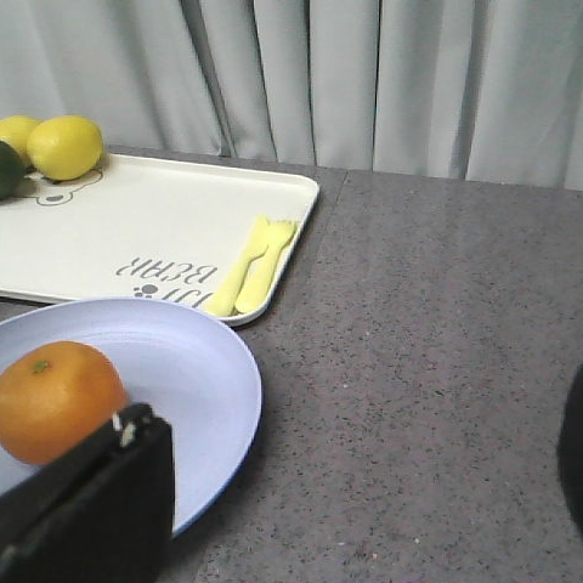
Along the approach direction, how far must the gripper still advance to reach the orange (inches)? 7.8 inches.
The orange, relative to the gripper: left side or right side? Left.
